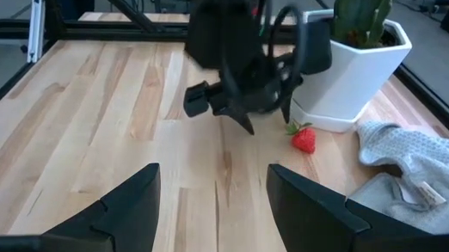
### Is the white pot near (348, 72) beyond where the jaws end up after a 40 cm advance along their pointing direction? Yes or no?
No.

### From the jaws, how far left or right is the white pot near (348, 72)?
175 mm right.

